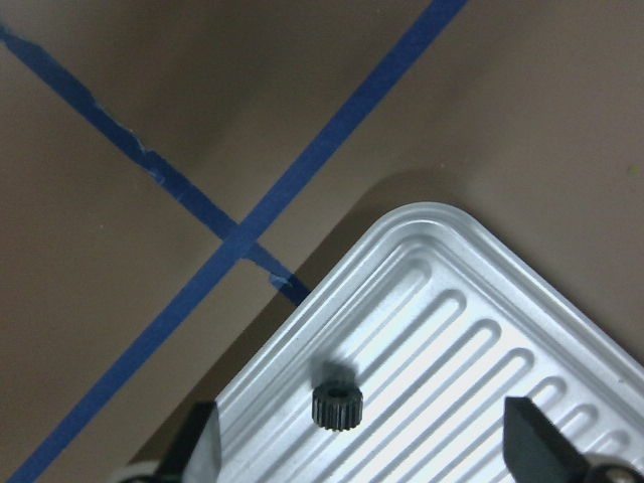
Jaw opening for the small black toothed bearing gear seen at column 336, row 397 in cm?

2.1 centimetres

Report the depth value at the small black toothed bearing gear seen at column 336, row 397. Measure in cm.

Roughly 19.7 centimetres from the viewpoint.

